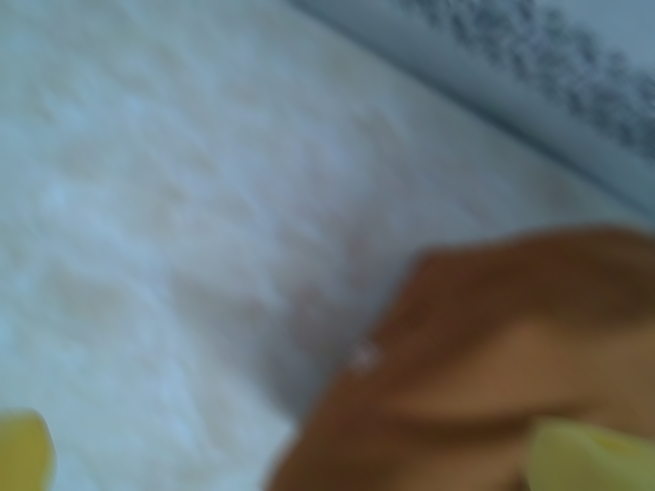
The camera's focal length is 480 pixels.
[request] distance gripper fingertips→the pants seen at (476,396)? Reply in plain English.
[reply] Close to 0.134 meters.
